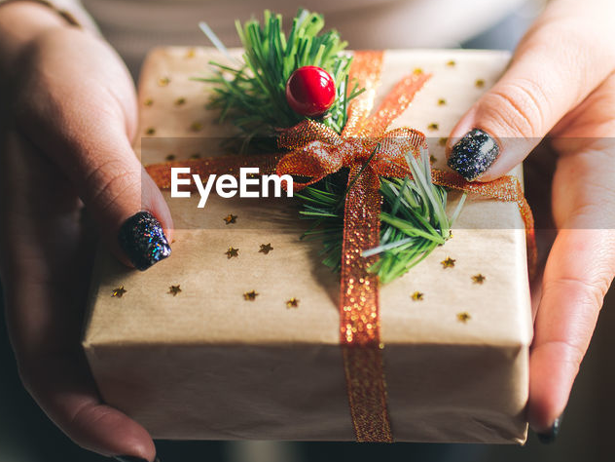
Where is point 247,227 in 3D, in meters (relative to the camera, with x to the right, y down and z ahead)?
(-0.03, 0.00, 0.47)

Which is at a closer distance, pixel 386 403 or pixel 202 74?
pixel 386 403

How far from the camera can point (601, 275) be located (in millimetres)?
452

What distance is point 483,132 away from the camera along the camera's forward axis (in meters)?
0.44

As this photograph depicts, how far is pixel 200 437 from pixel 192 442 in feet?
1.17

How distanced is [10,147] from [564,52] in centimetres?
33

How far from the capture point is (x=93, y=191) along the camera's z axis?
46 cm

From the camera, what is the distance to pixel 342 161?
459mm

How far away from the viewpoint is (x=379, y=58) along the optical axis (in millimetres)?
536

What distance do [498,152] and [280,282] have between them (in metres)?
0.13

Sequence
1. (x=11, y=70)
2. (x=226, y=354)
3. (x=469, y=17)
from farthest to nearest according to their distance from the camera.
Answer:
(x=469, y=17), (x=11, y=70), (x=226, y=354)

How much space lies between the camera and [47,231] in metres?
0.51

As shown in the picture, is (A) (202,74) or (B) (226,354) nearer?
(B) (226,354)

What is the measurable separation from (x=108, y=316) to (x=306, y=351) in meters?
0.11

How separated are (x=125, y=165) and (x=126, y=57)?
0.87 feet

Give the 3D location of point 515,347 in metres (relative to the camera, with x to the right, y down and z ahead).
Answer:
(0.10, 0.05, 0.41)

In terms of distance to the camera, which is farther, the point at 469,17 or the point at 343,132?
the point at 469,17

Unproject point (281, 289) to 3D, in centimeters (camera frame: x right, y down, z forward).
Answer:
(-1, 3, 44)

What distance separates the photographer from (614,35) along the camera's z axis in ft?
1.55

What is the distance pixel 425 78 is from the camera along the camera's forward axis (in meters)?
0.53

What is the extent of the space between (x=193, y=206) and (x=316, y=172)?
0.08 meters

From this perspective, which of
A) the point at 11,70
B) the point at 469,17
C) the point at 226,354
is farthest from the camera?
the point at 469,17

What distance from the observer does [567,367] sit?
43 cm
